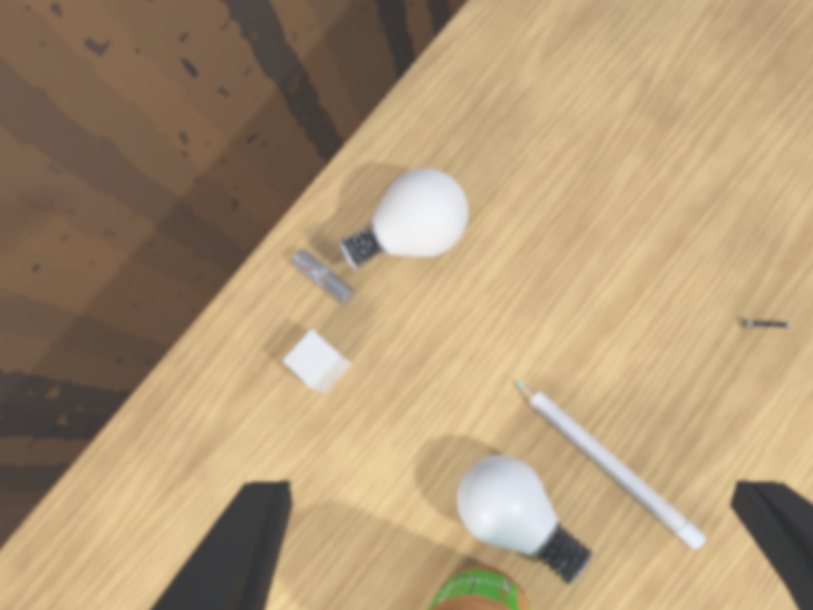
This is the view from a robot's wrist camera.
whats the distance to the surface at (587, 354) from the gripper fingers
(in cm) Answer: Close to 30.9 centimeters.
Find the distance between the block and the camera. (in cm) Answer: It's 38.8 centimeters away.
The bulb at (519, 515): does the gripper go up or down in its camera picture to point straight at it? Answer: The gripper should go down.
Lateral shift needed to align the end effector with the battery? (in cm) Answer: Should be 8.0 centimeters to the left.
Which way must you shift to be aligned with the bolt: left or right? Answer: Looks like right.
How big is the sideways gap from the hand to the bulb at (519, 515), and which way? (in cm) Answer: 4.3 centimeters to the right or so.
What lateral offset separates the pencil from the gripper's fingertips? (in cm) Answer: Best guess: 10.7 centimeters to the right.
